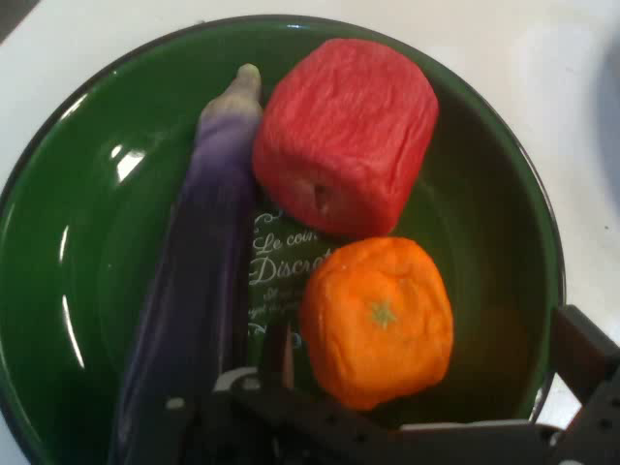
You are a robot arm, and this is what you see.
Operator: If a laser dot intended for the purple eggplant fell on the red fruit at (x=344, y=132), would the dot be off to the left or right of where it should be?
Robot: right
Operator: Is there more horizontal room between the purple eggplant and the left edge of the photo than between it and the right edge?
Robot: no
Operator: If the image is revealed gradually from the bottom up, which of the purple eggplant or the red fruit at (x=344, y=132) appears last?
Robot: the red fruit
